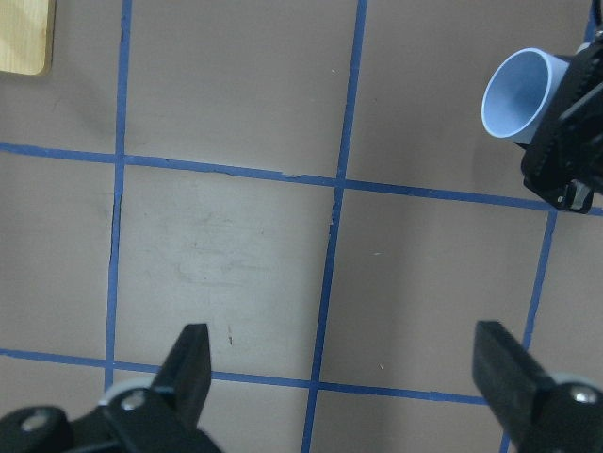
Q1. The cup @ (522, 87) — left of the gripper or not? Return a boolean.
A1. false

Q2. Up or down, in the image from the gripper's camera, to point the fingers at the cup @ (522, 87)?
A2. up

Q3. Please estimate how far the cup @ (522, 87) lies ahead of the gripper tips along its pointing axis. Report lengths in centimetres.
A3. 26.1 cm

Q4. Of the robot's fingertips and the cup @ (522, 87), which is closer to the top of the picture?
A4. the cup @ (522, 87)

